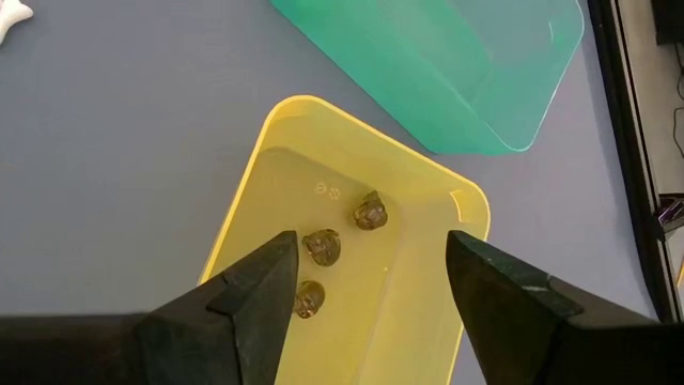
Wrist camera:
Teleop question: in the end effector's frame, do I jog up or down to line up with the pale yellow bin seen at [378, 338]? down
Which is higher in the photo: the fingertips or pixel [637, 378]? the fingertips
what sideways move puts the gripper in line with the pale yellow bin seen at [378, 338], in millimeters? 13 right
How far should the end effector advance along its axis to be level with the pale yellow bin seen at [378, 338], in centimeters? 7.3
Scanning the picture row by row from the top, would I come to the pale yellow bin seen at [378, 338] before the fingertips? no
